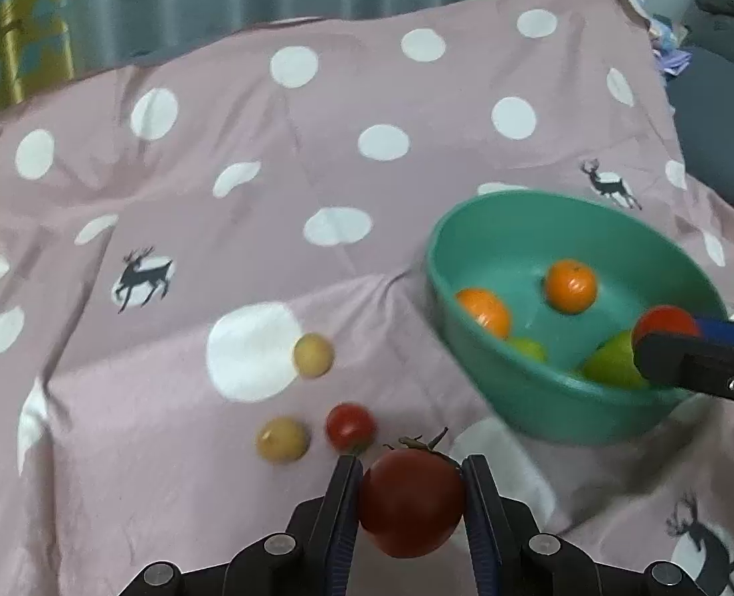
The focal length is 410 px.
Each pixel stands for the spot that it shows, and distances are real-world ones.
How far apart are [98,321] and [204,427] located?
164mm

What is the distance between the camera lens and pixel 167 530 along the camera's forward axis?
185 millimetres

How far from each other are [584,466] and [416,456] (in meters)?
0.15

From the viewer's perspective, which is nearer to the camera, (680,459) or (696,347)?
(696,347)

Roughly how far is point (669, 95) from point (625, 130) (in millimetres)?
242

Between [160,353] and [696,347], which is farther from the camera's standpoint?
[160,353]

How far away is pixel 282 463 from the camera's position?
0.21m

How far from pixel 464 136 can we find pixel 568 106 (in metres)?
0.17

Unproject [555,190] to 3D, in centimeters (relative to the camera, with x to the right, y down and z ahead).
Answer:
(24.2, -14.8, 49.0)

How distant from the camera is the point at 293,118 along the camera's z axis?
20.82 inches

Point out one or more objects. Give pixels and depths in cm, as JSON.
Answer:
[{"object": "dark red tomato", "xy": [412, 504], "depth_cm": 9.4}]

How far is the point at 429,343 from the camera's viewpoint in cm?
24.5

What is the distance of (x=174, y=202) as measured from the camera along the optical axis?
47.7 cm

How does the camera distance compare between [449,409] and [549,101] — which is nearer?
[449,409]

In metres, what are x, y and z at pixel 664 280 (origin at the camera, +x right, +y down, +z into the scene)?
(0.230, -0.022, 0.262)

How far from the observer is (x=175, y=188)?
1.639ft

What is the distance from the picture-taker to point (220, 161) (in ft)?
1.68

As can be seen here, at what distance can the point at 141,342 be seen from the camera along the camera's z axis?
11.17 inches
